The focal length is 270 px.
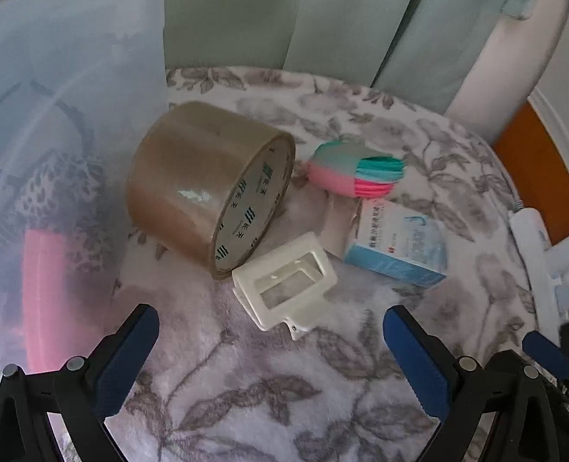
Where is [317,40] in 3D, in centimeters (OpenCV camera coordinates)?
(3.8, -20.2, 23.0)

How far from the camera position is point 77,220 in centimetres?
11.5

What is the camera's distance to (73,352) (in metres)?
0.102

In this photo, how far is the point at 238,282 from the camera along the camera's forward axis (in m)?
0.131

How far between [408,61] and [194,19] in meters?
0.245

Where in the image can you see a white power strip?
(532,262)

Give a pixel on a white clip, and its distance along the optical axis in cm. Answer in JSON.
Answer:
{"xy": [286, 280], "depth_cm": 16.6}

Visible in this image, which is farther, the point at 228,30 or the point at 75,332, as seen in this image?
the point at 228,30

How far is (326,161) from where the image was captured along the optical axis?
167 millimetres

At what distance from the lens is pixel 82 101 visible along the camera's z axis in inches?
3.54

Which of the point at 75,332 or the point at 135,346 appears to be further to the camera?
the point at 75,332

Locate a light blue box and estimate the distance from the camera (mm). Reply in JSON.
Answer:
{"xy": [397, 243], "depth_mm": 158}

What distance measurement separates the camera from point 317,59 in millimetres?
254

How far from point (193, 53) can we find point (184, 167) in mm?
240

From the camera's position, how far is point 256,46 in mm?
248

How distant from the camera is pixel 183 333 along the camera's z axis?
0.139 meters

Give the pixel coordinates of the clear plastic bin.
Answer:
[31,149]

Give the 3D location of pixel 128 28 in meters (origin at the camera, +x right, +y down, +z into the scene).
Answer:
(-0.082, -0.110, 0.095)

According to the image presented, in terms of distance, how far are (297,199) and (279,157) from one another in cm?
4.8

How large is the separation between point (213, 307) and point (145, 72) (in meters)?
0.165

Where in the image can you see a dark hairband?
(10, 123)

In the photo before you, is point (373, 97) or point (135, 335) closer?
point (135, 335)
